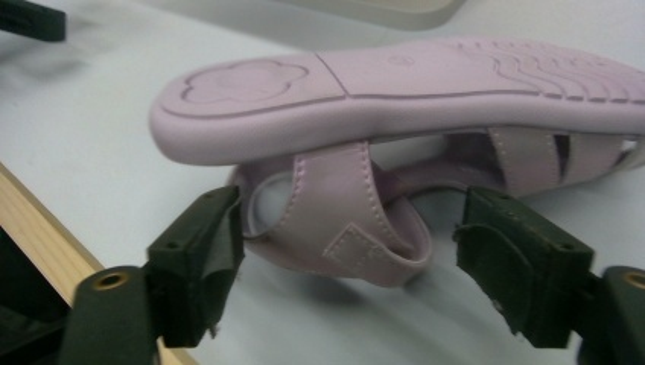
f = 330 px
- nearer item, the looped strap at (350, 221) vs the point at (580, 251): the point at (580, 251)
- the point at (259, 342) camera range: 12 cm
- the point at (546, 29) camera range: 20 cm
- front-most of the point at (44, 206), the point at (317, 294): the point at (317, 294)
